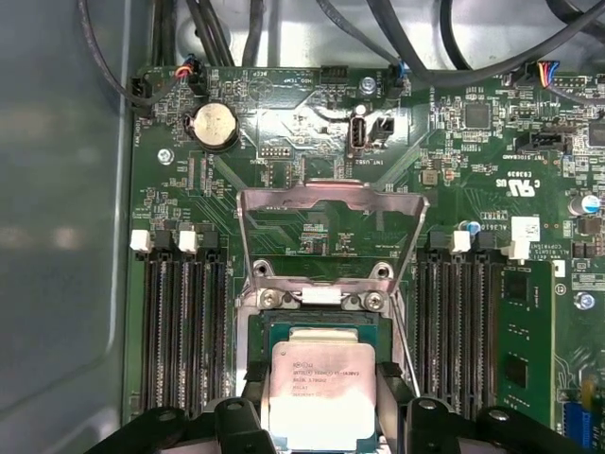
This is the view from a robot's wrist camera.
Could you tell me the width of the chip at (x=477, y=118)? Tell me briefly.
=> The width of the chip at (x=477, y=118) is 1.2 cm.
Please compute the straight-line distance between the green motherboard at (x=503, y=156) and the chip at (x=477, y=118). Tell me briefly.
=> The green motherboard at (x=503, y=156) and the chip at (x=477, y=118) are 2.1 cm apart.
